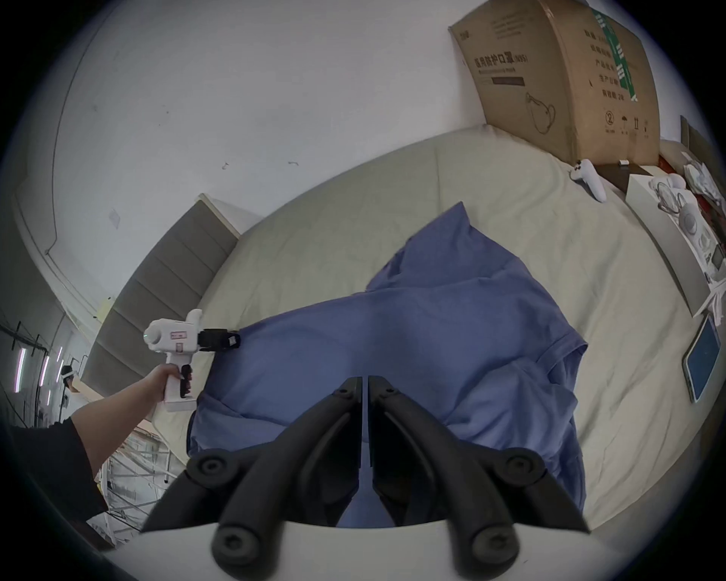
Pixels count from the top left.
* **point (518, 240) camera depth (centimeters):** 27.0
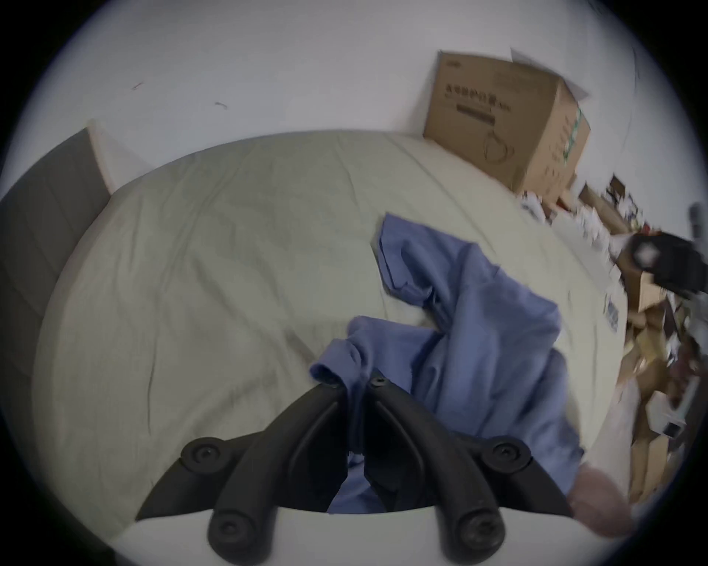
* **point (317, 213) camera depth (centimeters):** 30.1
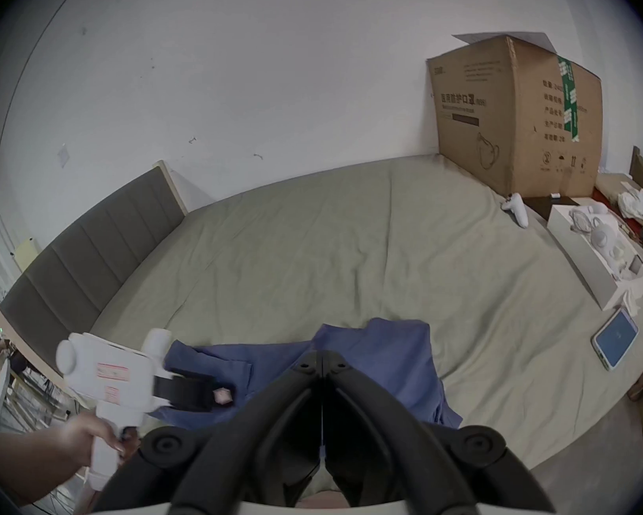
* **point (490, 209) camera depth (centimeters):** 49.1
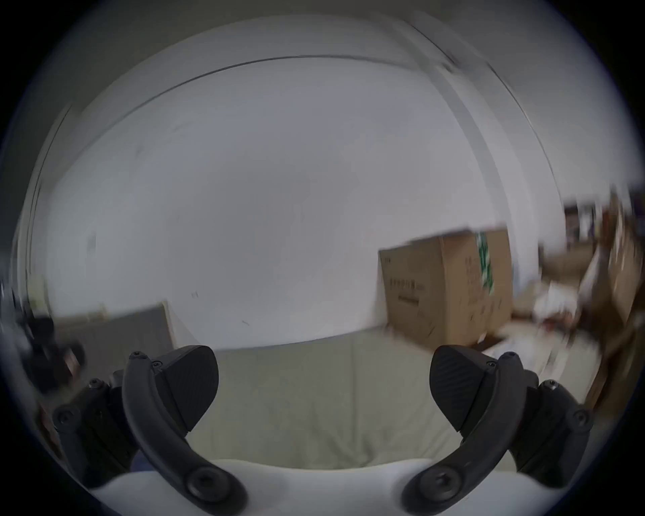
* **point (261, 219) camera depth (centimeters):** 116.4
